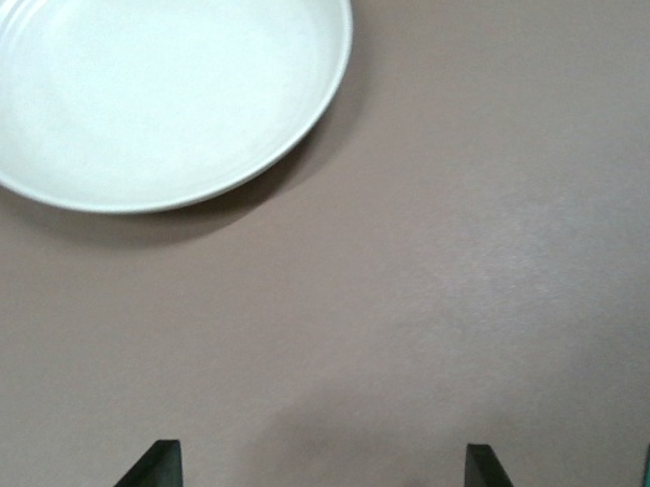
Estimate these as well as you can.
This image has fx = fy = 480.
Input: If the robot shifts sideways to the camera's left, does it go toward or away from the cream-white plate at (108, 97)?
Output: Toward.
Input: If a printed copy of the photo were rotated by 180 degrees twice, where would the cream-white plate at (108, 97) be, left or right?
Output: Left.
